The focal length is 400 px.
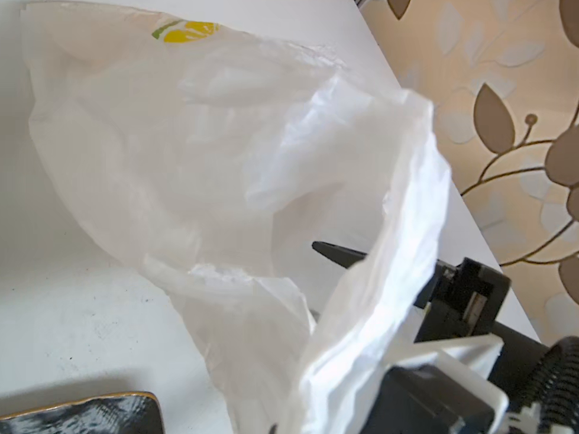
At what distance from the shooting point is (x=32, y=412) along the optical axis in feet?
0.74

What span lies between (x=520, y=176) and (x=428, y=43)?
266mm

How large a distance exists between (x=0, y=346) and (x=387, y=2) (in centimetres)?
74.8

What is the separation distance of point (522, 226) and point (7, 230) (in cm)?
70.3

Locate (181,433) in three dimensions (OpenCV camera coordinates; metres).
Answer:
(-0.076, 0.142, 0.278)

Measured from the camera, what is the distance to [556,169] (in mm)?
608

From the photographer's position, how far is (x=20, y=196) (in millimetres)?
281

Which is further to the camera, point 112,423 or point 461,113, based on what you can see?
point 461,113

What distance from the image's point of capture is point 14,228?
0.887ft

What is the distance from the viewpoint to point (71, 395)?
9.88 inches

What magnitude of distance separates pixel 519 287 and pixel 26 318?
72.1 centimetres

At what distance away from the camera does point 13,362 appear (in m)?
0.24

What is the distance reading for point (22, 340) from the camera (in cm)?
24.8

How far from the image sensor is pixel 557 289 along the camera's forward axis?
2.123 ft

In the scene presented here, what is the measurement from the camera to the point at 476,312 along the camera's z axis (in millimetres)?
179

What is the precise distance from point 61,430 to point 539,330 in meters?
0.73

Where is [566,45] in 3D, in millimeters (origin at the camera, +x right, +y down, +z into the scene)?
(399, -230, 563)

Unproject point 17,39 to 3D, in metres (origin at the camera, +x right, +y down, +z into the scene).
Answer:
(-0.218, -0.133, 0.326)

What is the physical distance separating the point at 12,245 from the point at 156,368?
12.3 centimetres
